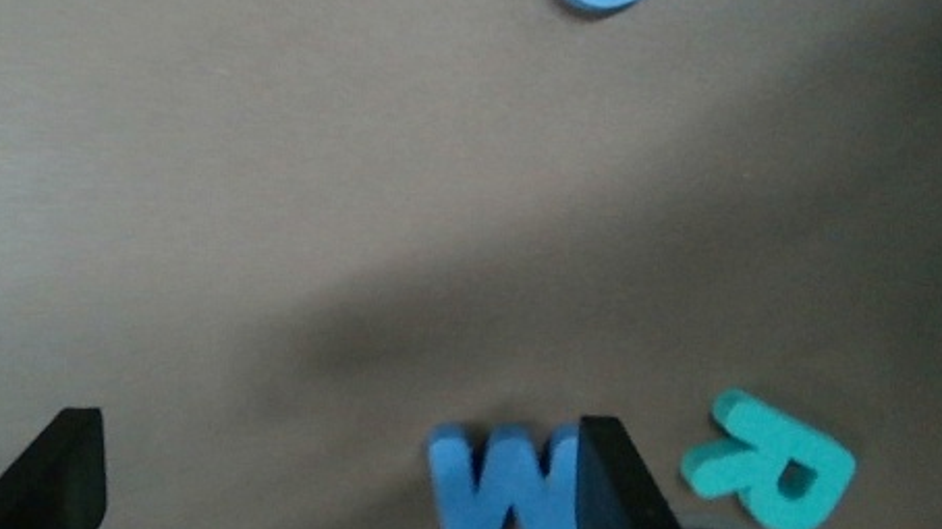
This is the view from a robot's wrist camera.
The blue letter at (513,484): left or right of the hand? Hmm, right.
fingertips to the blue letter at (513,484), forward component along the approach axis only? About 22 millimetres, forward only.
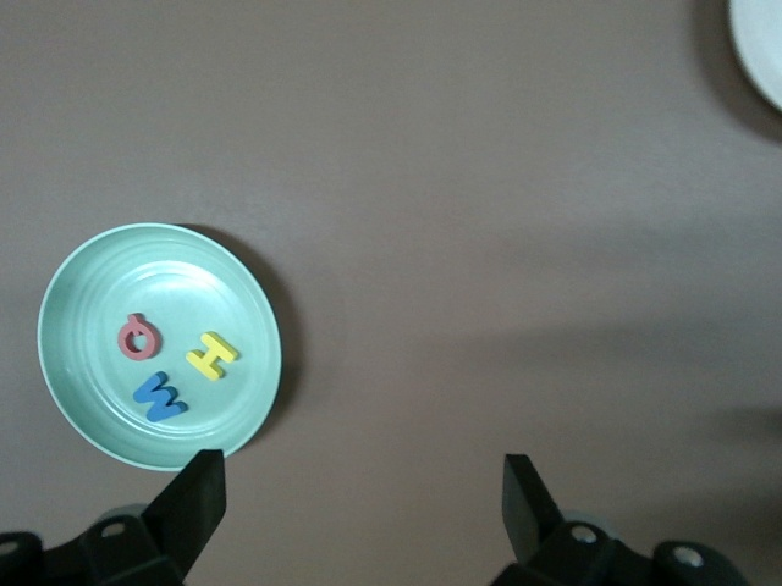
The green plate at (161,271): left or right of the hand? Hmm, left.
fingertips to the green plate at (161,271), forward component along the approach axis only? About 224 millimetres, forward only.
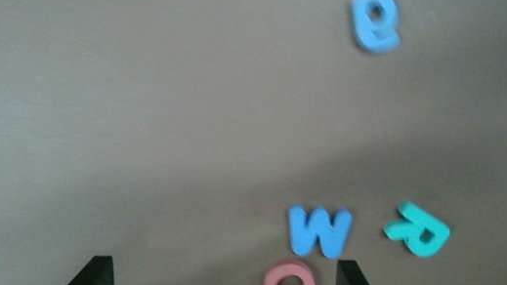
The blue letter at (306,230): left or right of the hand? Hmm, right.
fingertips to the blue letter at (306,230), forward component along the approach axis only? About 72 millimetres, forward only.
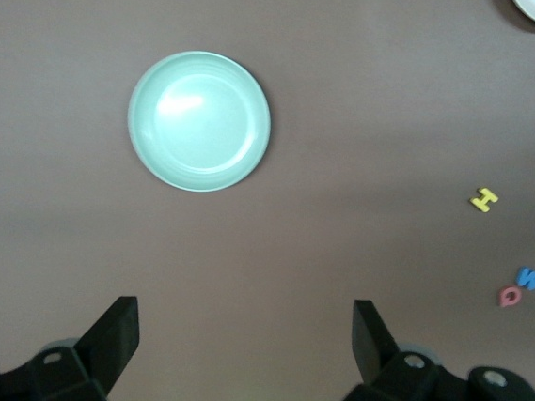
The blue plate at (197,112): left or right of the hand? Hmm, left.
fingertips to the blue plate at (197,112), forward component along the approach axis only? About 389 millimetres, forward only.
